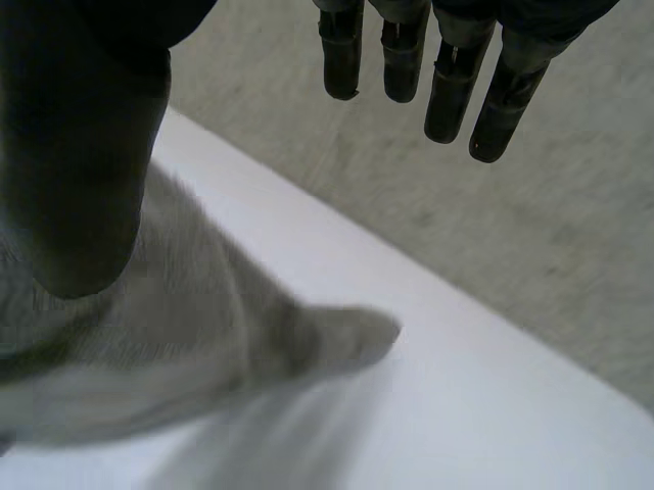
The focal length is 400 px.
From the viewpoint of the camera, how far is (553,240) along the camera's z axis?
585 mm

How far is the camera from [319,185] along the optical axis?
28.62 inches

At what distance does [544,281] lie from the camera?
605 millimetres

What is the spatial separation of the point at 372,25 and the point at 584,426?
635 mm

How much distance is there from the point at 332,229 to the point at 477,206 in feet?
0.757

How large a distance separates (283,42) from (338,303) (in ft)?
1.518

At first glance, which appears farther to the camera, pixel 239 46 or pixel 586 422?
pixel 239 46

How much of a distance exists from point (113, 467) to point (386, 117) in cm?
56.8

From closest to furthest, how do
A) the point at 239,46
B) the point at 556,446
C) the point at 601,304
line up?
1. the point at 556,446
2. the point at 601,304
3. the point at 239,46

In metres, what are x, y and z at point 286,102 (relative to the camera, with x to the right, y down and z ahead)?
(-0.065, -0.247, 0.714)

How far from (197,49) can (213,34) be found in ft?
0.150

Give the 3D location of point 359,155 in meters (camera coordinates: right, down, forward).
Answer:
(0.060, -0.146, 0.682)

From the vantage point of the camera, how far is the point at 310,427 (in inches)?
14.48

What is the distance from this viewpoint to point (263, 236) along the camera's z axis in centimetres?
58.9

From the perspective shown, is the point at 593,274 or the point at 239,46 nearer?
the point at 593,274

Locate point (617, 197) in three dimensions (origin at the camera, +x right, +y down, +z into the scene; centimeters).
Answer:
(39.8, -6.0, 53.9)

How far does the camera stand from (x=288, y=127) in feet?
2.377

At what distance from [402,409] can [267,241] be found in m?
0.291

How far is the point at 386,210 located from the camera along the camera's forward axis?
685 millimetres

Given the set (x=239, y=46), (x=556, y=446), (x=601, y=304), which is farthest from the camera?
(x=239, y=46)

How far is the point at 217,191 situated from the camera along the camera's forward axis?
640 millimetres

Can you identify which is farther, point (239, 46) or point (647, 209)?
point (239, 46)

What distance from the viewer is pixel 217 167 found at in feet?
2.271
